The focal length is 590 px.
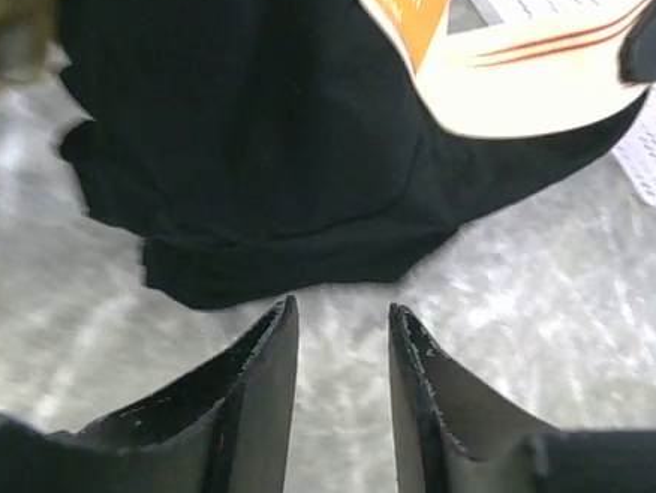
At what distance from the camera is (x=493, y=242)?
480mm

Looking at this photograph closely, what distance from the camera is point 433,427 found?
73mm

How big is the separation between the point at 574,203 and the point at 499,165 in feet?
1.26

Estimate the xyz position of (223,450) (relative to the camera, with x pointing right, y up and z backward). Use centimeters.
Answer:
(-1.3, -2.5, -7.3)

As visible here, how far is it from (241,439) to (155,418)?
0.01 metres

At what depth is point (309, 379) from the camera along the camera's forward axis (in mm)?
378

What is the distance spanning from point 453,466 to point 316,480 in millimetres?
342

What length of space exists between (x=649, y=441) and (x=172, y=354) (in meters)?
0.34

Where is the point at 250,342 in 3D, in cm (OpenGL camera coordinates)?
(-1.5, -1.9, -11.5)

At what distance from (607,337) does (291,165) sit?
440 mm

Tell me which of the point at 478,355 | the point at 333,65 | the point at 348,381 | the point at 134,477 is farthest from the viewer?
the point at 478,355

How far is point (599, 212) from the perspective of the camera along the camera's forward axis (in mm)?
547

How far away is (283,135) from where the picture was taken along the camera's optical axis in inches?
5.84

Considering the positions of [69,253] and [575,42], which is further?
[69,253]

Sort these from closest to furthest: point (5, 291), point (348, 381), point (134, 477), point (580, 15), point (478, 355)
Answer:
point (134, 477) < point (580, 15) < point (5, 291) < point (348, 381) < point (478, 355)

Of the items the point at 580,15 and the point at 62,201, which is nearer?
the point at 580,15

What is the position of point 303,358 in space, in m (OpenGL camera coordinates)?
(-0.016, -0.073, -0.381)

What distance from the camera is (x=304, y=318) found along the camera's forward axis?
1.282ft

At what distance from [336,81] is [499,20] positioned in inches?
19.25

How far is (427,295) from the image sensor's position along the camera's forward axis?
17.15 inches

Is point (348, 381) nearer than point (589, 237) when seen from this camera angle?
Yes

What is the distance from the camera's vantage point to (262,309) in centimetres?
38.1

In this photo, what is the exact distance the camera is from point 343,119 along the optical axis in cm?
14.3
